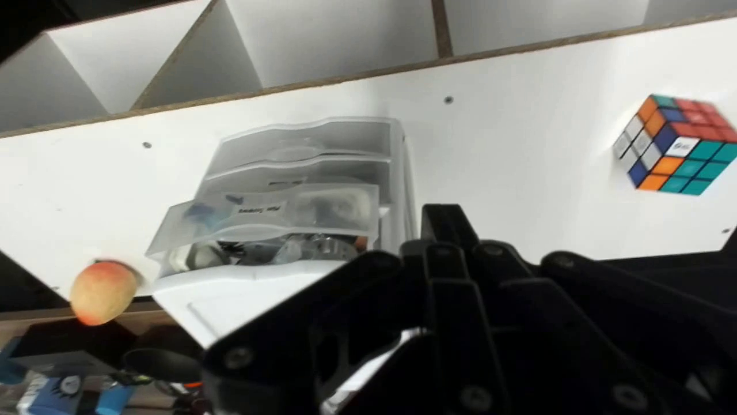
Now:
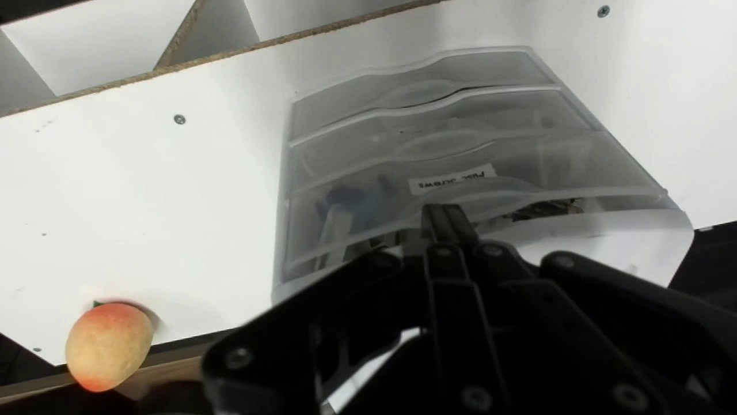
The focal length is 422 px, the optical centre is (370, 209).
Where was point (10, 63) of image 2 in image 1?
[53, 62]
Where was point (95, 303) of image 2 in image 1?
[96, 260]
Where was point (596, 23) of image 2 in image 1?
[443, 108]
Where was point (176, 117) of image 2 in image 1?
[144, 144]
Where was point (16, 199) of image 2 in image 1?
[40, 184]
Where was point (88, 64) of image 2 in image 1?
[113, 66]
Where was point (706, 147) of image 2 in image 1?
[561, 202]
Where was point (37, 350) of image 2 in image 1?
[56, 288]
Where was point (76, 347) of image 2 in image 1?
[78, 292]
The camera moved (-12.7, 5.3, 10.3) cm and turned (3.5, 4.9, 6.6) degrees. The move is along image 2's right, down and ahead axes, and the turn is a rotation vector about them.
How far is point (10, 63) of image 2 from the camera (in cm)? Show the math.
Match in image 1: (53, 62)
Lens distortion: small
With the camera's turn undone = (53, 62) rotated by (-3.5, -4.9, -6.6) degrees = (-16, 122)
Shift in y = 122 - 63 = 59 px
Pixels from centre = 122 - 209 = -87 px
Depth = (focal length * move down - pixels from centre * move ahead) / shift = (422 * 5.3 - (-87) * 10.3) / 59 = (2236.6 - (-896.1)) / 59 = 3132.7 / 59 = 53.1 cm
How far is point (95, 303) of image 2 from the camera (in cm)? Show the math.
Match in image 1: (96, 260)
Lens distortion: small
With the camera's turn undone = (96, 260) rotated by (-3.5, -4.9, -6.6) degrees = (48, 326)
Shift in x = 48 - 95 = -47 px
Pixels from centre = 48 - 370 = -322 px
Depth = (focal length * move right - pixels from centre * move ahead) / shift = (422 * (-12.7) - (-322) * 10.3) / (-47) = (-5359.4 - (-3316.6)) / (-47) = -2042.8 / (-47) = 43.5 cm
